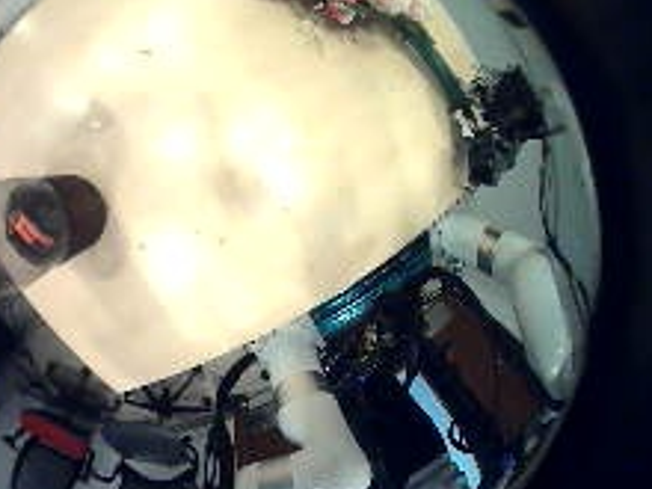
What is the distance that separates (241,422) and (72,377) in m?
1.341

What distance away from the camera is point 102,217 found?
0.185 metres

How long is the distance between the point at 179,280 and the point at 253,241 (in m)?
0.127

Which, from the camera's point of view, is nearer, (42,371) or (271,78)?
(271,78)

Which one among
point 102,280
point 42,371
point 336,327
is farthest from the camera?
point 42,371

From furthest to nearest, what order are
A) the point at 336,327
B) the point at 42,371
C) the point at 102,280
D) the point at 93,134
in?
1. the point at 42,371
2. the point at 336,327
3. the point at 102,280
4. the point at 93,134

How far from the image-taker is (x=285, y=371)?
342mm

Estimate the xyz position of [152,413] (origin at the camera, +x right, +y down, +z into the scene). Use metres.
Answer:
(-1.167, 1.417, 1.105)

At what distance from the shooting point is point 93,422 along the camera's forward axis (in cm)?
78.1

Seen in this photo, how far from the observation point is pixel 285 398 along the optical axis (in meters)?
0.299

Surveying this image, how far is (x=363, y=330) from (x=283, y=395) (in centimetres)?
32.8

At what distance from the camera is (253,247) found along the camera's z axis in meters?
0.312

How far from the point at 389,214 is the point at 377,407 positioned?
0.853 meters

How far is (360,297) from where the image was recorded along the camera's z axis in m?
0.509

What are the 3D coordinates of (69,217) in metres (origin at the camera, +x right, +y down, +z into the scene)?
(-0.250, -0.032, 0.119)

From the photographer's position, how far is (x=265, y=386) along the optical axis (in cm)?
142.3

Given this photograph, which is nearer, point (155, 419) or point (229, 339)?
point (229, 339)

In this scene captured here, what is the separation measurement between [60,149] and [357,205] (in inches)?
18.09

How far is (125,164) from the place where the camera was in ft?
0.642

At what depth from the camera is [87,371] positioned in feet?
2.412

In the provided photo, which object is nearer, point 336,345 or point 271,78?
point 271,78

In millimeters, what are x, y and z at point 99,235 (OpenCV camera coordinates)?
(-293, -15, 188)

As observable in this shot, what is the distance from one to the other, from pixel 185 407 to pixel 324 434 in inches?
57.16
